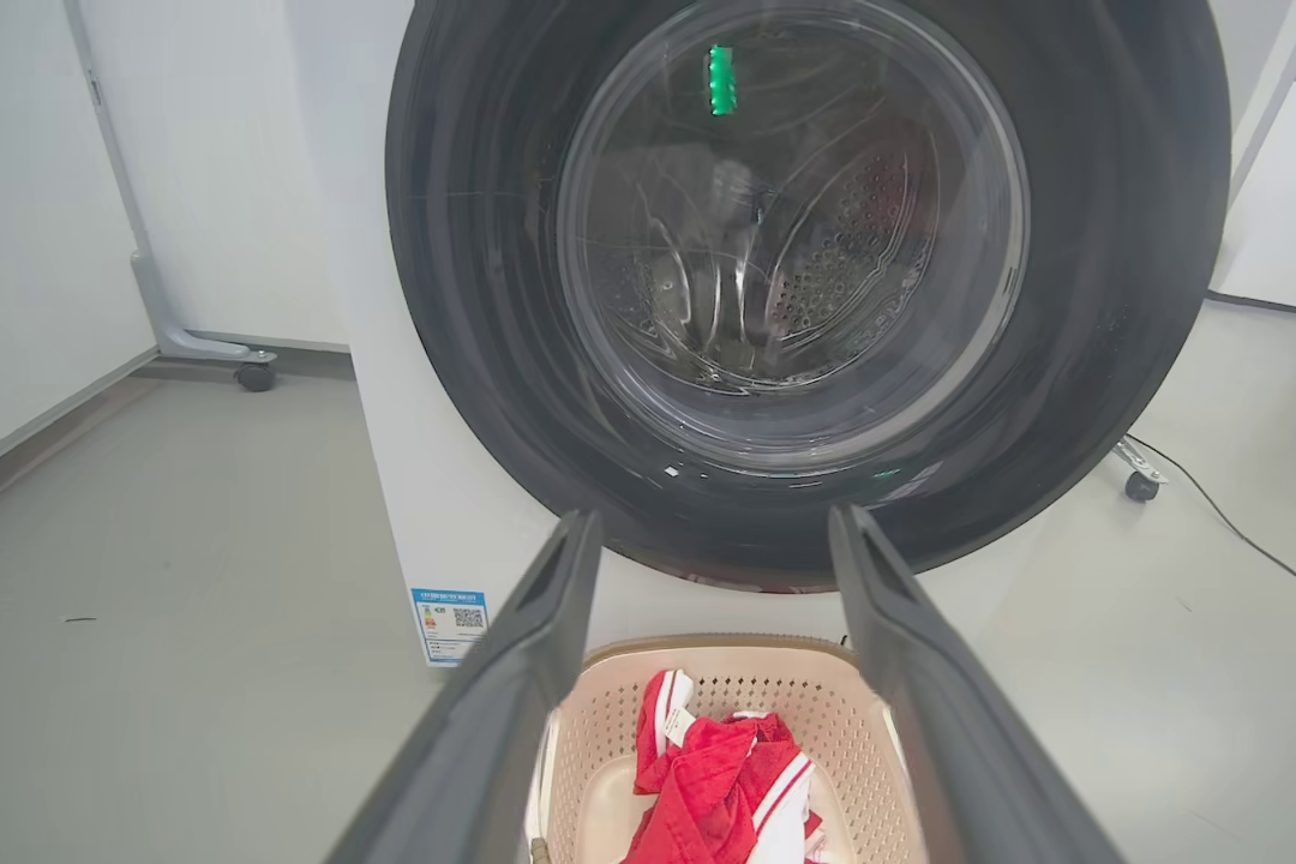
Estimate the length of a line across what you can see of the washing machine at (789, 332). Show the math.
Actual size ~ 51.0 cm
Opposite edges: (349, 332), (1187, 332)
Size in pixels = 1187 - 349 = 838 px
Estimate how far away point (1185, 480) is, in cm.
116.9
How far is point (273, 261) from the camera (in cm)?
87.1
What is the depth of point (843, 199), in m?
0.39
